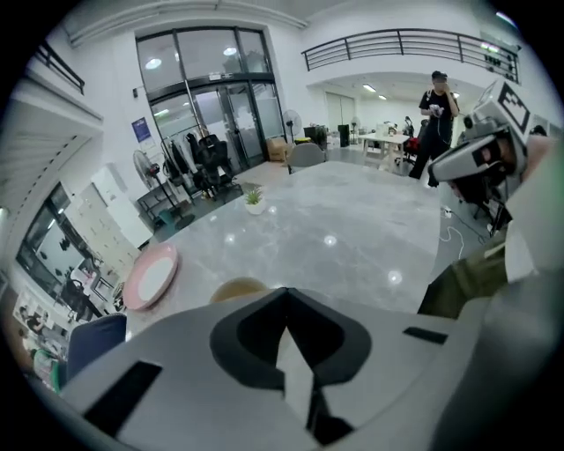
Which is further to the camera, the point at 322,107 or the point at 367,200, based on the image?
the point at 322,107

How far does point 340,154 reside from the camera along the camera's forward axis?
3.779 meters

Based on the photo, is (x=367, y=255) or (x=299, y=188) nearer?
(x=367, y=255)

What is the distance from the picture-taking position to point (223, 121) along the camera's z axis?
2.719m

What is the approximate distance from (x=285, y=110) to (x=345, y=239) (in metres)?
4.771

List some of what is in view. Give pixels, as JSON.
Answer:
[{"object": "person", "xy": [434, 124]}]

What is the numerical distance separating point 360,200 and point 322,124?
5.792 meters

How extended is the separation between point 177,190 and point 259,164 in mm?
2454

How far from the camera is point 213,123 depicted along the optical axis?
2598mm

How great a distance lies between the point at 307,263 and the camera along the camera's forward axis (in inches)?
11.09

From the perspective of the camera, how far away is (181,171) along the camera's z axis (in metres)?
2.313

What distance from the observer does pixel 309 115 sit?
3.970 meters

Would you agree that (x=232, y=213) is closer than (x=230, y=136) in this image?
Yes

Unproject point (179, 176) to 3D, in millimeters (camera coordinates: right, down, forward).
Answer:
(-2199, -993, 2270)

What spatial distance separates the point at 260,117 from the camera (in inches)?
127.99

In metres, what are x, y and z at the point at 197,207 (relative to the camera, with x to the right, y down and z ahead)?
(-1.753, -0.335, 2.404)

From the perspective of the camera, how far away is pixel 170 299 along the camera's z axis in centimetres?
25.1

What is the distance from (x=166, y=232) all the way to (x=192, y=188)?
132.3 cm
